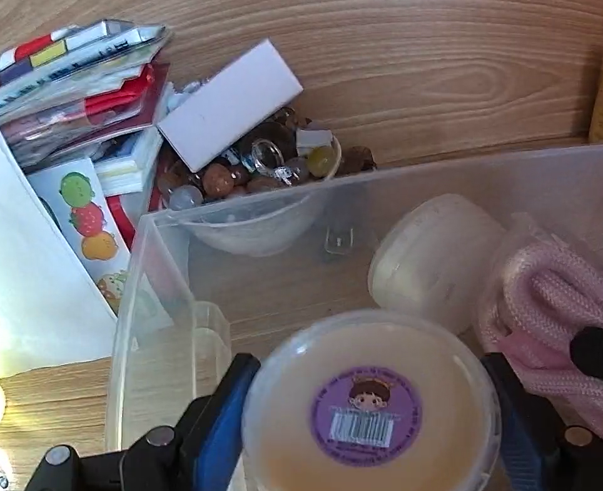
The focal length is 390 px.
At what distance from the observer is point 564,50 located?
0.741 ft

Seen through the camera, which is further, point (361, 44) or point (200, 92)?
point (361, 44)

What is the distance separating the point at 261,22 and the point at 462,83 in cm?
15.3

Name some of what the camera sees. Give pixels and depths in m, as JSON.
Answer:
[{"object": "wood-grain desk", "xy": [433, 12], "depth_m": 0.218}]

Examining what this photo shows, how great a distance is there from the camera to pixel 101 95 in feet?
0.459

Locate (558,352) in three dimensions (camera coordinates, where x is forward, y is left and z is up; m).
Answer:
(0.109, -0.089, -0.038)

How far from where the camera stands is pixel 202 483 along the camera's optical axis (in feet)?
0.230

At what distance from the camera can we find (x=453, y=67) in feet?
0.804

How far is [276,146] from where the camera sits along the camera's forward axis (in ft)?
0.637

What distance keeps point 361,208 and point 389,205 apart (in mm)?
13

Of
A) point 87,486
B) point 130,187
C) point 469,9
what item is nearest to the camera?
point 87,486

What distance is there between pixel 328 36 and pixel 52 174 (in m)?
0.189

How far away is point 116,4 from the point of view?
0.669 ft

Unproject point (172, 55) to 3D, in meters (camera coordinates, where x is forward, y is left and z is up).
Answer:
(0.235, 0.094, 0.131)

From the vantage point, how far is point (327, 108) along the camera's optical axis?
269 millimetres

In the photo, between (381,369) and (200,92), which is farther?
(200,92)

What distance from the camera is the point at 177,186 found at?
0.188 m

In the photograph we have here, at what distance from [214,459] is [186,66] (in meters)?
0.246
